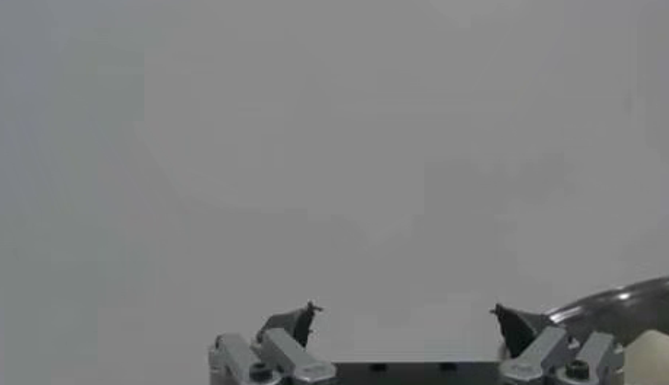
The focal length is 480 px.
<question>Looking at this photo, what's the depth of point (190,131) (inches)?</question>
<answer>24.3 in</answer>
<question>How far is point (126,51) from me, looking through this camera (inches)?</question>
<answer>24.3 in</answer>
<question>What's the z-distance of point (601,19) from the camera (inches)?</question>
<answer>24.6 in</answer>
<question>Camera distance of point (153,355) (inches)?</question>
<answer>24.3 in</answer>
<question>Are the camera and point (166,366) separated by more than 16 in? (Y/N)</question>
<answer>Y</answer>
